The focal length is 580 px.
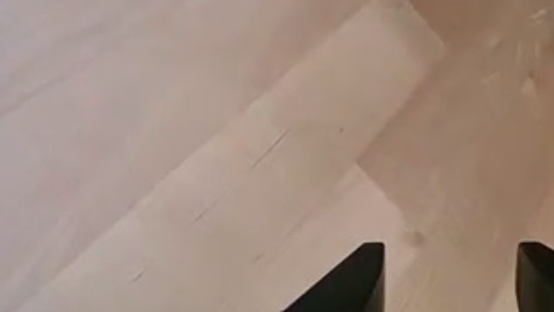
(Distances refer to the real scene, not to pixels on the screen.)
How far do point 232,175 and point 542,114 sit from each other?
0.655 ft

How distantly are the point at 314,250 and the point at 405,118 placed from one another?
0.08 m

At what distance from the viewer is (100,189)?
0.20m

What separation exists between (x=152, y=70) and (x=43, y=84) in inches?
1.41

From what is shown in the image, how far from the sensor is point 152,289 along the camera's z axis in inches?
7.81

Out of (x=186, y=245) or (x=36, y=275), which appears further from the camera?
(x=186, y=245)

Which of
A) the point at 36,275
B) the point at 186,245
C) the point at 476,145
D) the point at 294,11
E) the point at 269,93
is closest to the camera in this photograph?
the point at 36,275

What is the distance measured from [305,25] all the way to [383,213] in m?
0.09

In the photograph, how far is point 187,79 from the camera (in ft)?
0.75

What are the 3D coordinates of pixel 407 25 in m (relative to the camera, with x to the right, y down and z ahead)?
(0.067, -0.068, 0.293)

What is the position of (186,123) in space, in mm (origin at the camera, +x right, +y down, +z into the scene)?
(-32, -12, 223)

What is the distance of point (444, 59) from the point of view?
0.30 meters

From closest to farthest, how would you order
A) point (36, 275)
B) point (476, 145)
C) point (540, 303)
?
point (540, 303) < point (36, 275) < point (476, 145)

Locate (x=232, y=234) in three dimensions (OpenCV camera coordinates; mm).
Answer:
(-15, 28, 216)

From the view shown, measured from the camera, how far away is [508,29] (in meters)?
0.33

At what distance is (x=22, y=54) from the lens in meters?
0.21

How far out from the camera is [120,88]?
0.714 feet

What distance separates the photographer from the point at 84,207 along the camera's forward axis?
0.20m

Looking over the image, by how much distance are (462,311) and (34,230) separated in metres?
0.17

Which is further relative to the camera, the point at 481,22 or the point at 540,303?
the point at 481,22

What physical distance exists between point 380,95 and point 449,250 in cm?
8.0

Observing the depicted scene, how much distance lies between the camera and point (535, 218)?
0.948 feet
